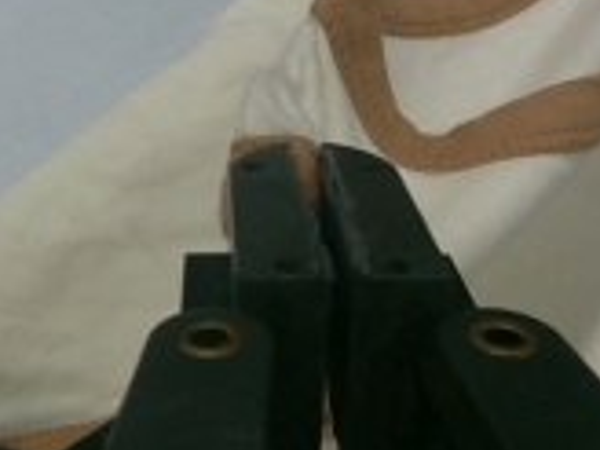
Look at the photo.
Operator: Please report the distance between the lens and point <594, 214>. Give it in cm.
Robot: Point <594, 214> sits about 22 cm away.
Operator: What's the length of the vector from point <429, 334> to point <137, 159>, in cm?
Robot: I get 14 cm.
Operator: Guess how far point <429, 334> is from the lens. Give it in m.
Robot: It's roughly 0.07 m from the lens.
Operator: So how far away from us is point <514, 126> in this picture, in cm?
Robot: I'd say 18 cm.
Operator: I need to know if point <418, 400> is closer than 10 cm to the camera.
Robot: yep
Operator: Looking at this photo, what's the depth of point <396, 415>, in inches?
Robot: Point <396, 415> sits about 3 in away.
